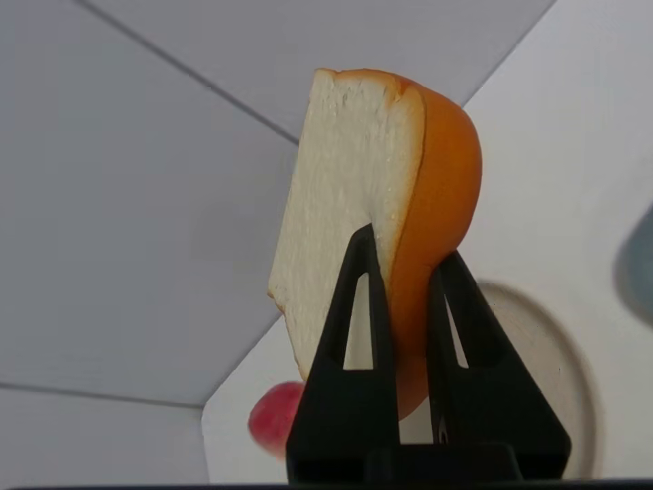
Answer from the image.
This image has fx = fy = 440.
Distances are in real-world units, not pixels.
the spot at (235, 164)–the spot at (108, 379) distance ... 32.2 centimetres
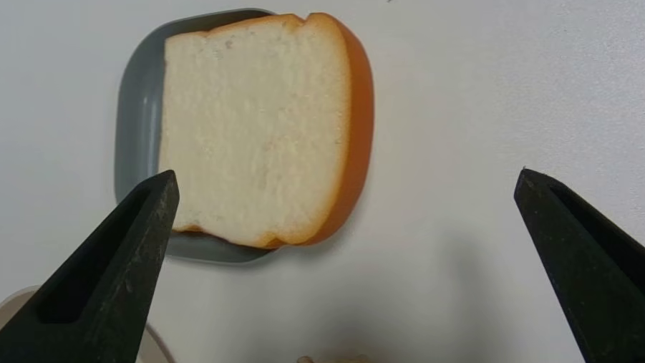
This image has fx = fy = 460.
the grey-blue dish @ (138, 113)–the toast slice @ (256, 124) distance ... 10.6 centimetres
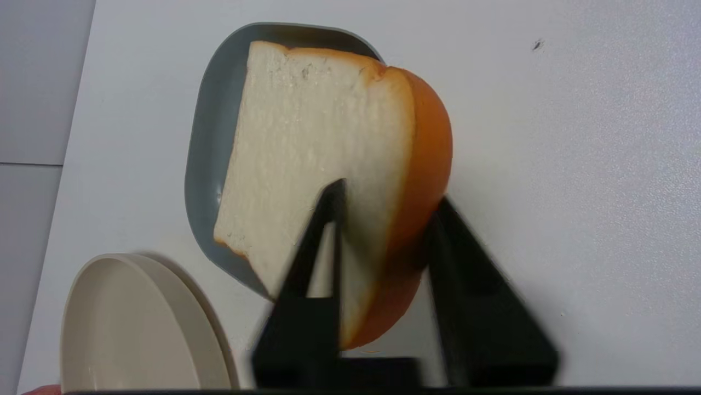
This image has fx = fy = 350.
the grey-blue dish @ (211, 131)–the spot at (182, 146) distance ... 7.1 centimetres
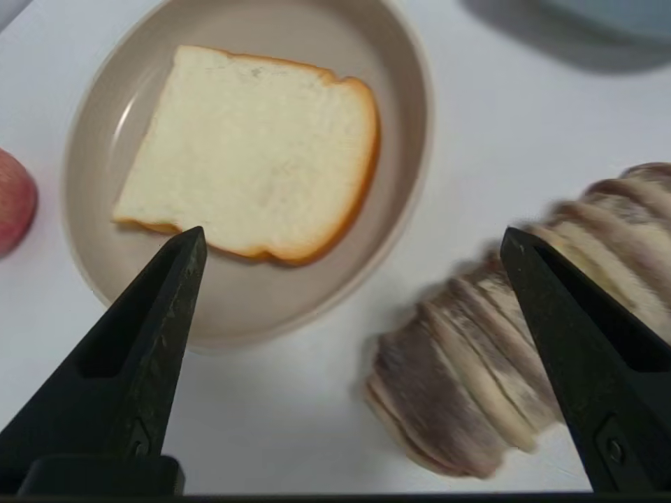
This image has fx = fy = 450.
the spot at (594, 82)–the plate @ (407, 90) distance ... 8.7 centimetres
